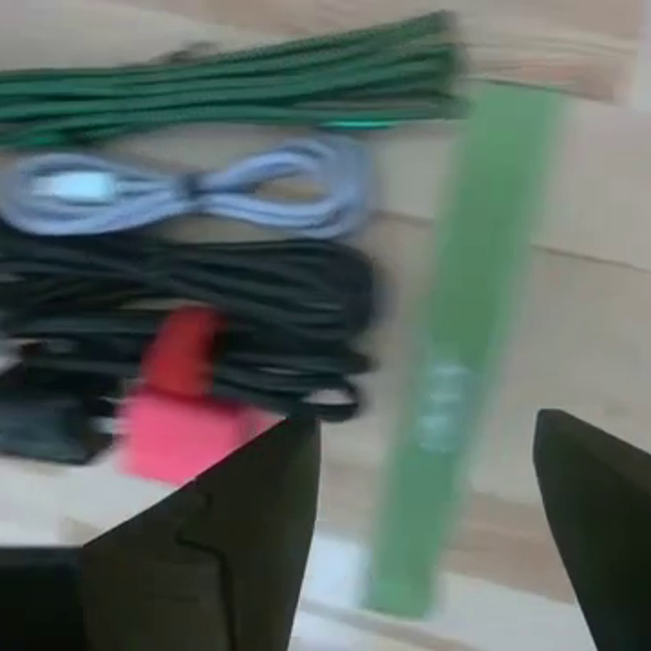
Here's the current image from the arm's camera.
Seen from the wrist camera, the black plug at (x=44, y=404) is offset from the fingertips by 12.4 cm to the left.
In the gripper's forward direction, the gap from the tips to the black plug at (x=44, y=404) measures 8.2 cm.
